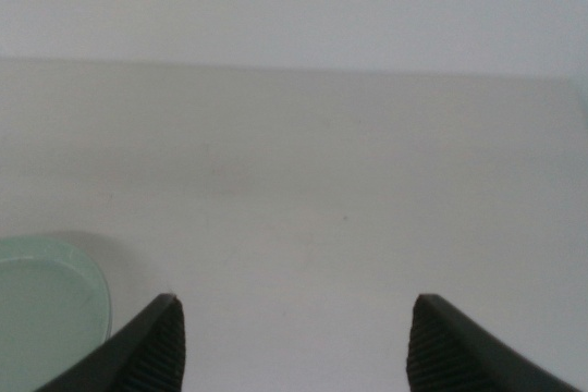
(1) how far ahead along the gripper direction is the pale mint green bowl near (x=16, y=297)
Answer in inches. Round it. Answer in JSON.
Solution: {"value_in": 10}
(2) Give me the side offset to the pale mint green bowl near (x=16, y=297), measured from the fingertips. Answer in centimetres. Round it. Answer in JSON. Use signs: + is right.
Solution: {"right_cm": -22}
